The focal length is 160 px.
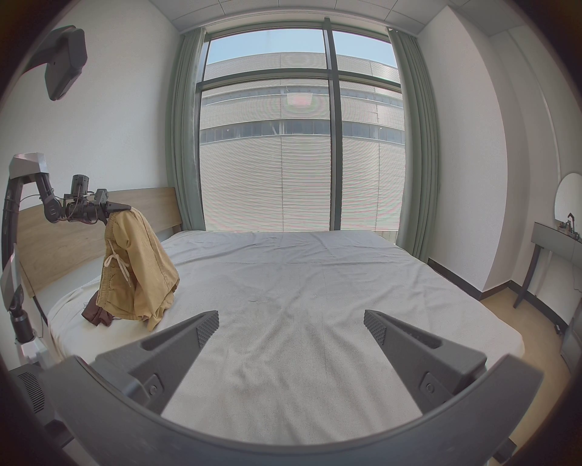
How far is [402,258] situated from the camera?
0.824m

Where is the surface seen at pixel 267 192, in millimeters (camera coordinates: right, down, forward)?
(-234, -405, 1536)

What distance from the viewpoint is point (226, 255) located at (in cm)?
91.8

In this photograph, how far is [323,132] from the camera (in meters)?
1.391

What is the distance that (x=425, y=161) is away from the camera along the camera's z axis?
45.67 inches

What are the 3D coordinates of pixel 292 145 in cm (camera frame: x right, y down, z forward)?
(1.5, -86.1, 142.5)

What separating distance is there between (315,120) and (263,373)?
6.009 ft

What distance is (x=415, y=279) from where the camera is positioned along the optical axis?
59.2 centimetres

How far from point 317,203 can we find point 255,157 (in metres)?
0.778

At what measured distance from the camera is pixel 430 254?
1.331 metres

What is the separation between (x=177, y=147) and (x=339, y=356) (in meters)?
1.913

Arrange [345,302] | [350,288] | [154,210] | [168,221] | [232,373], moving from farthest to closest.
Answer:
1. [168,221]
2. [154,210]
3. [350,288]
4. [345,302]
5. [232,373]

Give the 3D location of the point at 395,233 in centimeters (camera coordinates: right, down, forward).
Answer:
(111.9, -0.1, 149.8)

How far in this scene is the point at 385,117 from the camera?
4.037 feet

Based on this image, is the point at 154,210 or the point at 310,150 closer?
the point at 154,210

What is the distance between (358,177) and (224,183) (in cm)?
133.9

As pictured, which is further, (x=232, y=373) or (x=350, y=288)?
(x=350, y=288)

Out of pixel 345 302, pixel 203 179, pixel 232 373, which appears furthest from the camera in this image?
pixel 203 179

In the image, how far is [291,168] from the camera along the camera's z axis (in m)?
1.481

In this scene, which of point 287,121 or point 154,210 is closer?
point 154,210

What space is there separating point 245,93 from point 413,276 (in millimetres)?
2092

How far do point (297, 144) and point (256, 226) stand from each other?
927 mm

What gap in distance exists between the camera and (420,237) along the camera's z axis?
1345mm
